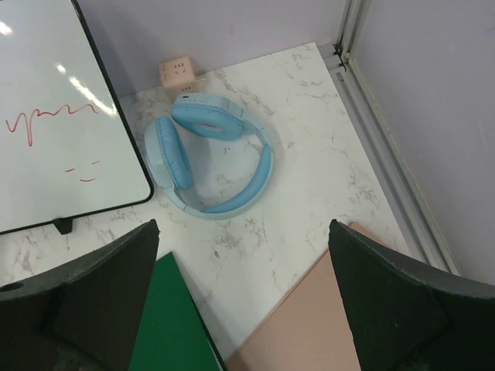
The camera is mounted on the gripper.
claw tip to the pale metal rail at pixel (387, 154) distance = 43.2 cm.
